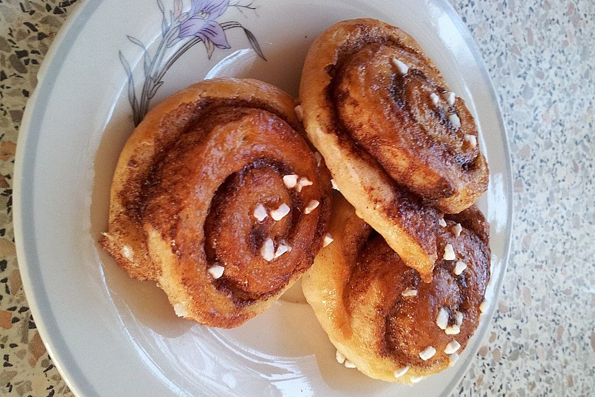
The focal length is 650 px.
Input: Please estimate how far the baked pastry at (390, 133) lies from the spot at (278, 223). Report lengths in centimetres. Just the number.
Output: 5.0
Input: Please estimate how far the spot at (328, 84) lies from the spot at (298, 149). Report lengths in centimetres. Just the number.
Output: 2.6
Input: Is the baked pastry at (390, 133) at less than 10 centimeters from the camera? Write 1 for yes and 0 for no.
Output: 0
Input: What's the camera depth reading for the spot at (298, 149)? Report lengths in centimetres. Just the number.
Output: 23.2
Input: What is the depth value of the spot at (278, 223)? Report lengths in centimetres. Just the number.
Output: 23.1
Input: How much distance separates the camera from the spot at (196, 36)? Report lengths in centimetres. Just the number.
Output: 23.4
